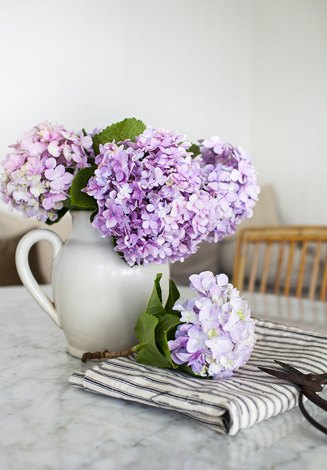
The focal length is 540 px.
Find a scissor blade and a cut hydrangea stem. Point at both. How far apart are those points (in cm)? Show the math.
Scissor blade: at (292, 378), depth ≈ 62.0 cm
Cut hydrangea stem: at (108, 354), depth ≈ 72.4 cm
Difference in the image plane ≈ 22.1 cm
Depth difference = 72.4 - 62.0 = 10.4 cm
Straight-line distance = √(difference in the image plane² + depth difference²) = √(22.1² + 10.4²) = 24.4 cm
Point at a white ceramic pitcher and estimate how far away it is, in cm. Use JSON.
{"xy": [91, 287], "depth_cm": 73.8}
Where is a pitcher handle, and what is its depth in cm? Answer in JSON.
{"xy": [27, 270], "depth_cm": 81.7}
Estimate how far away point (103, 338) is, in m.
0.753
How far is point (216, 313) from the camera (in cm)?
62.5
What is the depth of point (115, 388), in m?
0.633
